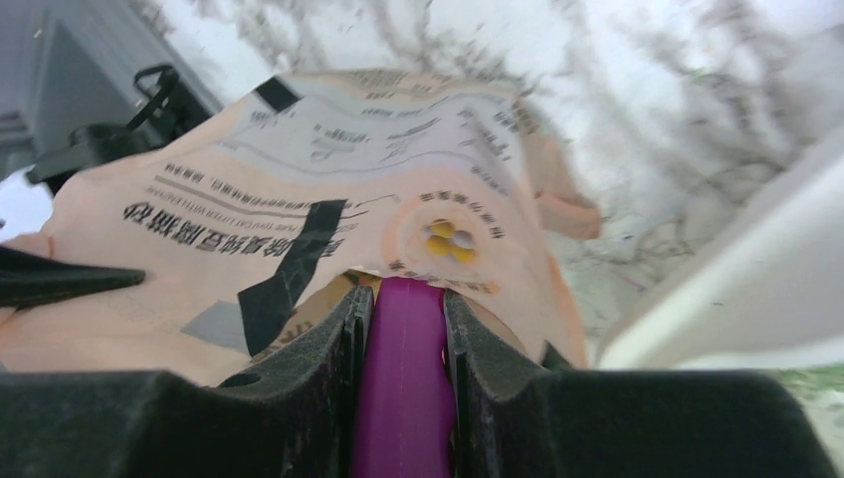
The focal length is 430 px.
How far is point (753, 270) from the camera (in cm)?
19.8
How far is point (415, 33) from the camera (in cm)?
31.2
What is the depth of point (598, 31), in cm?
26.3
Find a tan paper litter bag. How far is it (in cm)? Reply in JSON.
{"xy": [394, 178], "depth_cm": 17.9}
